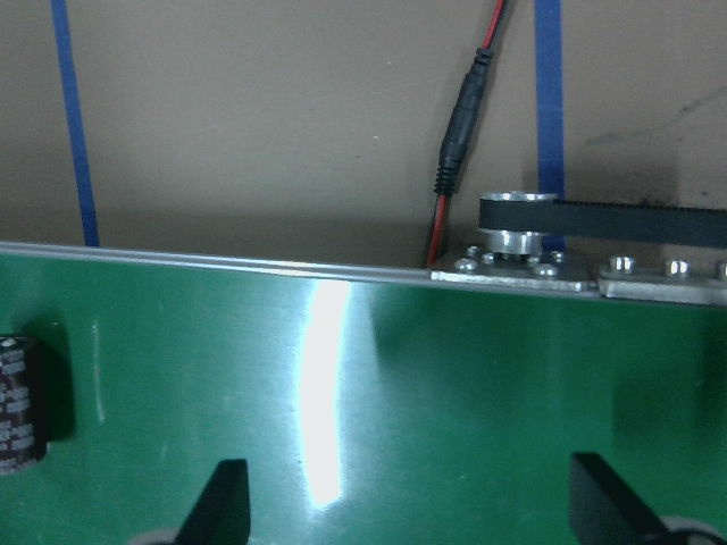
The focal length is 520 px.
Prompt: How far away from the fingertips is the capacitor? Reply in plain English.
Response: It's 6.5 inches.

